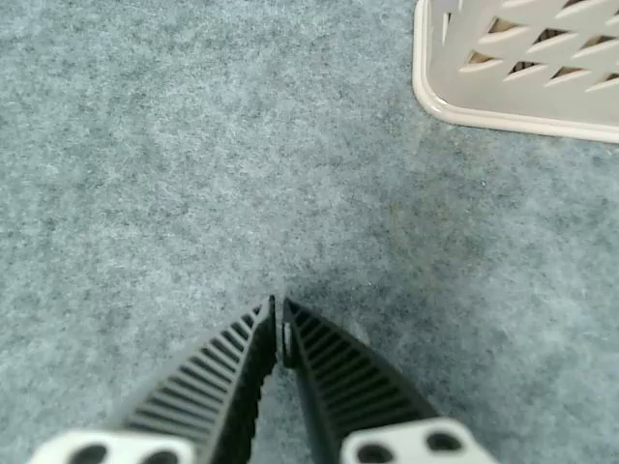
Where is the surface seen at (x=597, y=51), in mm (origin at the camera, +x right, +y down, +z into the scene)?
(97, -57, 144)

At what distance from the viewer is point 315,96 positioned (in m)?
0.170

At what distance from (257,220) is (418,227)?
0.059 m

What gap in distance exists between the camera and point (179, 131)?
0.527 feet

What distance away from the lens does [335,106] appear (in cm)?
17.0

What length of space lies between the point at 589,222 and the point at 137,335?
168 mm

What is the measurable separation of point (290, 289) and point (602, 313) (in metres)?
0.114

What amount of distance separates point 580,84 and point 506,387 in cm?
11.0

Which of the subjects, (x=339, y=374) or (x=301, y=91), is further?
(x=301, y=91)

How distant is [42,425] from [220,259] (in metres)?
0.079

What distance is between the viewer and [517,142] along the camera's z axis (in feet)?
0.567

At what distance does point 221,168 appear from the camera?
0.160 m

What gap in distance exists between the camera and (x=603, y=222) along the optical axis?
0.167 metres

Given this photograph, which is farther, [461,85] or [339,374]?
[461,85]

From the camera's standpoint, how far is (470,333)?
156 mm

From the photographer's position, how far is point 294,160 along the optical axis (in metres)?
0.164

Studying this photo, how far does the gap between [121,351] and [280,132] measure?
3.73 inches

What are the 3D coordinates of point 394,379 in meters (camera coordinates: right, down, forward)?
(0.021, 0.034, 0.099)

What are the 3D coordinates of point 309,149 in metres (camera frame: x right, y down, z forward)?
(0.003, -0.029, 0.165)

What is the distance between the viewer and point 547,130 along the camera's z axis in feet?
0.566
